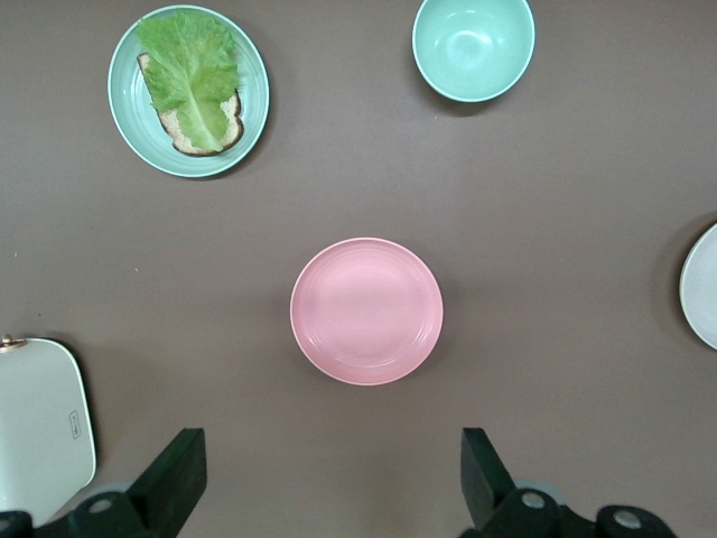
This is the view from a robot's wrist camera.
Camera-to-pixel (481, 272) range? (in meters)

0.574

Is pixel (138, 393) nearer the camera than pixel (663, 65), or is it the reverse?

pixel (663, 65)

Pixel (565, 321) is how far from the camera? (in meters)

0.579

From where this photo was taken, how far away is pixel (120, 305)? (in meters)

0.601

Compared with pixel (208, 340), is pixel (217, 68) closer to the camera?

yes

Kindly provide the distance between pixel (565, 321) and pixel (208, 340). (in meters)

0.487

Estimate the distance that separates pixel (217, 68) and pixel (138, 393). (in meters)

0.457

